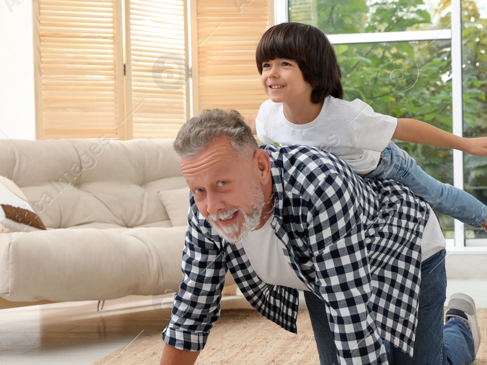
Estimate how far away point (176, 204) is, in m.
3.643
